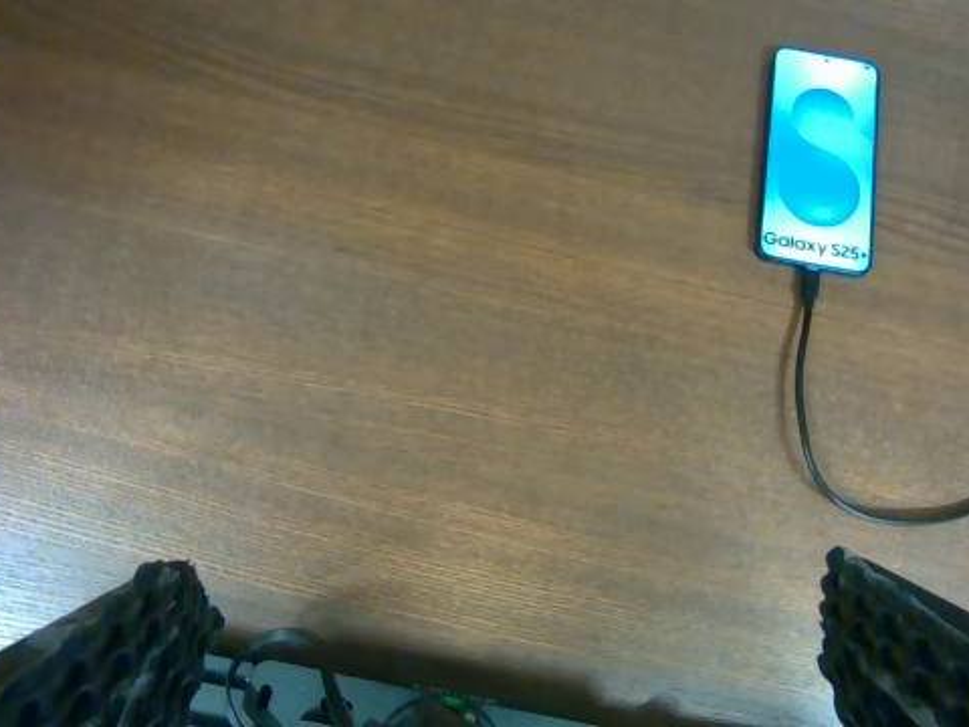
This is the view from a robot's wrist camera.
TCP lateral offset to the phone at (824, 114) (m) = 0.202 to the right
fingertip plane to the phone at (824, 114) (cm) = 39.6
